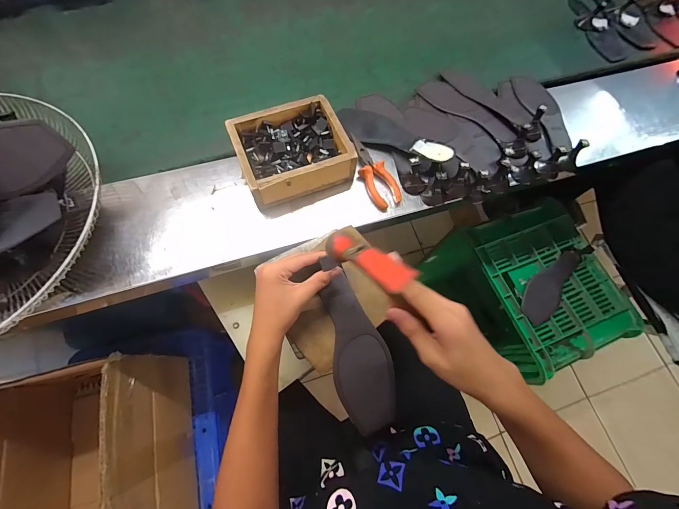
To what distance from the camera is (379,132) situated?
22.47 inches

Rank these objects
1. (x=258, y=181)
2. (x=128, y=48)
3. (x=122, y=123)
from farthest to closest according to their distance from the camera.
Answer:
1. (x=128, y=48)
2. (x=122, y=123)
3. (x=258, y=181)

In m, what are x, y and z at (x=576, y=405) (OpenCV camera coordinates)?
(0.970, 0.618, 1.223)

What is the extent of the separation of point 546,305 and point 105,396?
0.95 meters

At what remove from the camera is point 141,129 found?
598 millimetres

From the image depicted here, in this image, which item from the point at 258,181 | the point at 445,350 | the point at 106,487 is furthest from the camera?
the point at 106,487

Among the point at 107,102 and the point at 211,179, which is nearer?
the point at 211,179

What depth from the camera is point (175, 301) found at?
3.262 feet

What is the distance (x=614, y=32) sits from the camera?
72.4 cm

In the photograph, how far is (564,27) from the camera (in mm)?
736

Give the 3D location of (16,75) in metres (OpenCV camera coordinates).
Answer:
(-0.701, -0.390, 0.648)

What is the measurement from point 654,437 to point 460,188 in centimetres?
148.1

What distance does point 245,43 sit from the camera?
0.68 meters

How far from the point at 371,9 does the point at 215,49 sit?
1.272ft

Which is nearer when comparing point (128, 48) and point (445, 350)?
point (445, 350)

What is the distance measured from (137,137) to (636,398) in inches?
75.90

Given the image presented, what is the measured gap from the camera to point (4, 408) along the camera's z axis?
2.098 ft

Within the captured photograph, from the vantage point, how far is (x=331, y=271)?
1.290 feet

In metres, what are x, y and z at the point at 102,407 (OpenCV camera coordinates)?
(-0.427, 0.276, 0.538)

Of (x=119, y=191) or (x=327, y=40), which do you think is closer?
(x=119, y=191)

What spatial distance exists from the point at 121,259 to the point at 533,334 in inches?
32.96

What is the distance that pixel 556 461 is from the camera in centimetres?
31.3

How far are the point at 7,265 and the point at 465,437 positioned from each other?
27.67 inches
